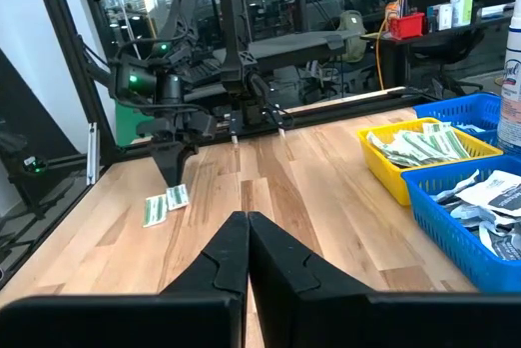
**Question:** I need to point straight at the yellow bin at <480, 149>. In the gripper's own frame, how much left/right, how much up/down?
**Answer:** Right: 29.1 cm; down: 5.4 cm

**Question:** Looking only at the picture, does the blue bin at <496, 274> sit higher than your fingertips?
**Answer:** No

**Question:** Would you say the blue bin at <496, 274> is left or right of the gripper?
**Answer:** Right

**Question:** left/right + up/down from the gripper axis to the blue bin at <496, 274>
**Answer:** Right: 18.8 cm; down: 9.6 cm

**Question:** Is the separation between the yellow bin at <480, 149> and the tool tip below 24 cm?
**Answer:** No

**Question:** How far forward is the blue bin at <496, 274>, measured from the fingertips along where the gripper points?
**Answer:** ~9.3 cm

